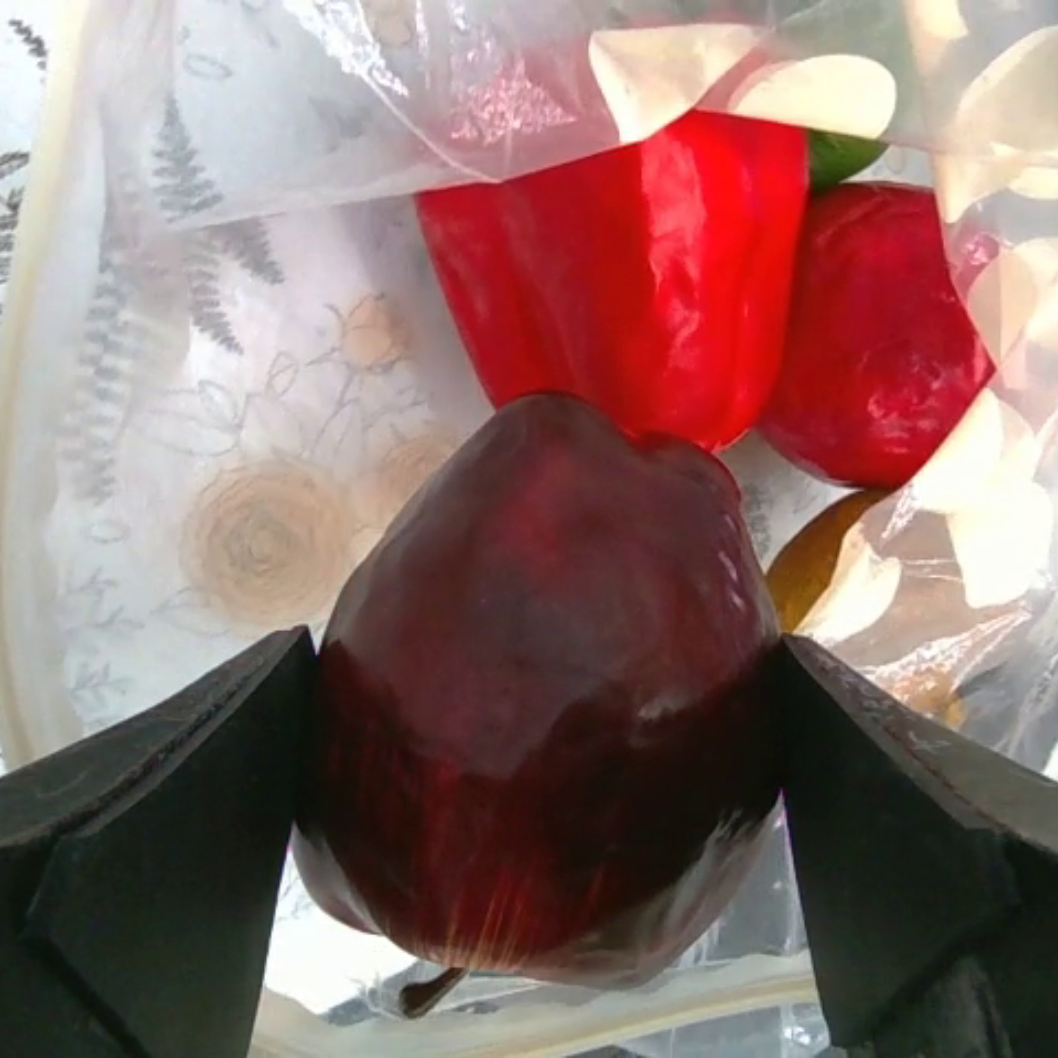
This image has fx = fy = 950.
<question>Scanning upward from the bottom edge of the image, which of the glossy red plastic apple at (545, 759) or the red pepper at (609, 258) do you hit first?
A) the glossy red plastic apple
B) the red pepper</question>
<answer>A</answer>
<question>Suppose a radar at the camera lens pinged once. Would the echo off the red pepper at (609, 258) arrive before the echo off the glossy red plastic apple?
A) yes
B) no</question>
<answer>B</answer>
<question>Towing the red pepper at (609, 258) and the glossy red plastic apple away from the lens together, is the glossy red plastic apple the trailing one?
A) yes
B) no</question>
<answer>A</answer>
